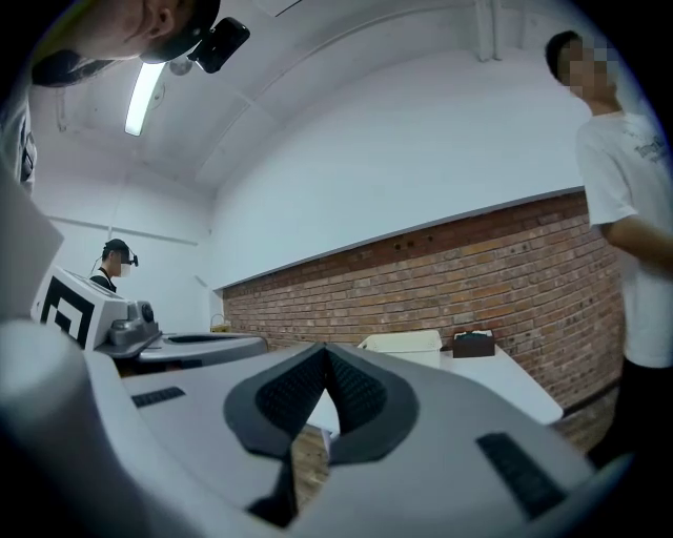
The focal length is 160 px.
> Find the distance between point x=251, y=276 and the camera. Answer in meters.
1.384
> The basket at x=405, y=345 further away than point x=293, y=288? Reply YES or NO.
NO
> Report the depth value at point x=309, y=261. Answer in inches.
43.6
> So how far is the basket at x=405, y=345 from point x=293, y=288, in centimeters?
90.4
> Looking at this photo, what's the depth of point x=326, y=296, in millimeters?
1103
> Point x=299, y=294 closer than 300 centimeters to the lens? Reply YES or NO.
YES
